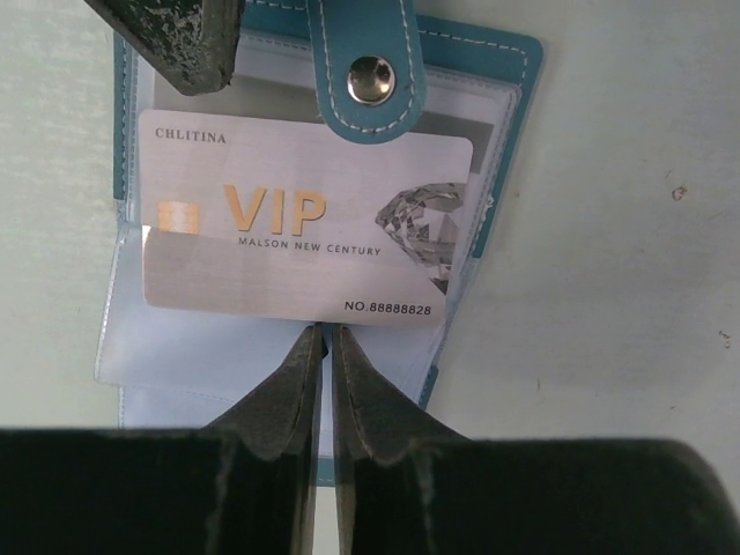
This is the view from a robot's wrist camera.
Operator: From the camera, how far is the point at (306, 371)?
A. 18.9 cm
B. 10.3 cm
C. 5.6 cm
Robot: B. 10.3 cm
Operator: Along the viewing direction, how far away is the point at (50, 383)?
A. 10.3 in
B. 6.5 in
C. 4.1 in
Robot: B. 6.5 in
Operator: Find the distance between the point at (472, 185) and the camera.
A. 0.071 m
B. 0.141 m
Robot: B. 0.141 m
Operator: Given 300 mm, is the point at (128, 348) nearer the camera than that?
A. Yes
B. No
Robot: A. Yes
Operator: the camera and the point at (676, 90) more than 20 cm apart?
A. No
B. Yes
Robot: A. No
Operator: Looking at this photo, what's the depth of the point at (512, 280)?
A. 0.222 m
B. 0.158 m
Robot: B. 0.158 m
